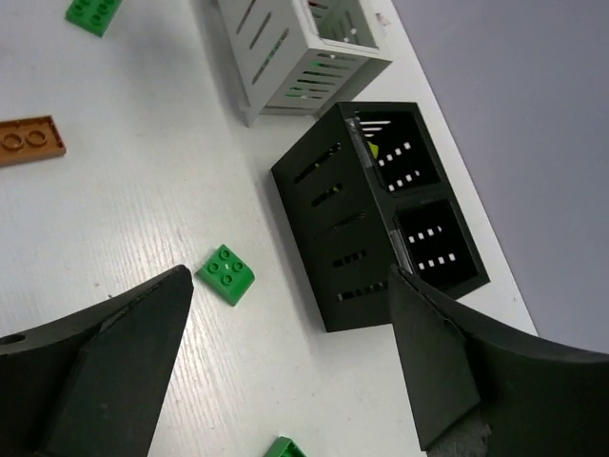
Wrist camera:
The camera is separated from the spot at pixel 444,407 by 0.092 metres.
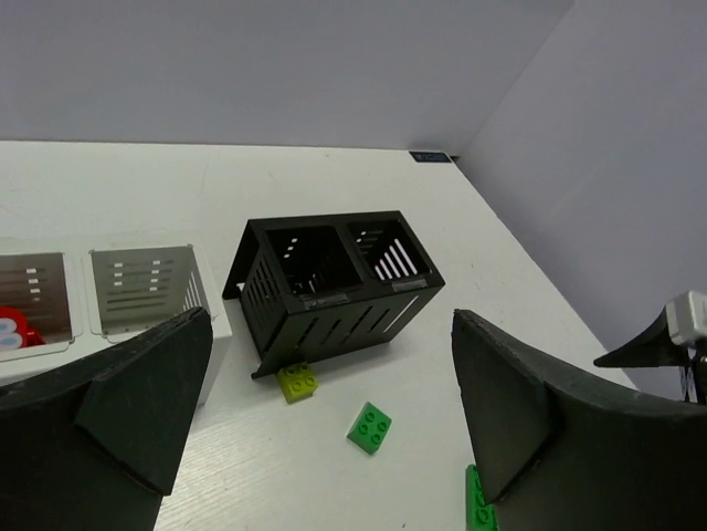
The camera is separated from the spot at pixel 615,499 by 0.062 metres.
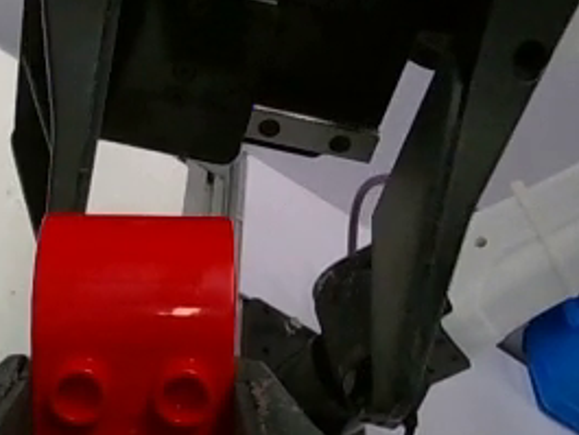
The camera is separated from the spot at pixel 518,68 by 0.192 metres.
